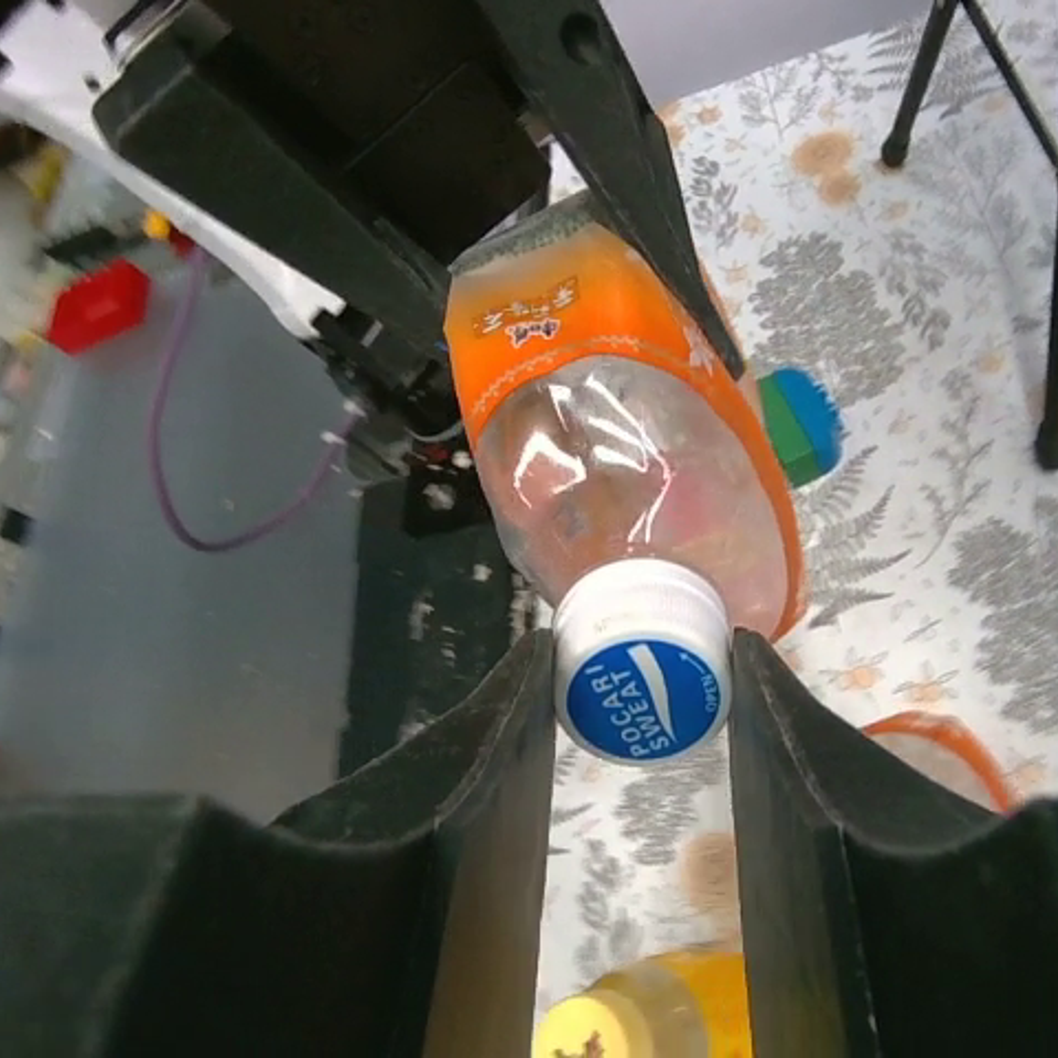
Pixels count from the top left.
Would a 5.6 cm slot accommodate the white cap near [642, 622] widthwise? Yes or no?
Yes.
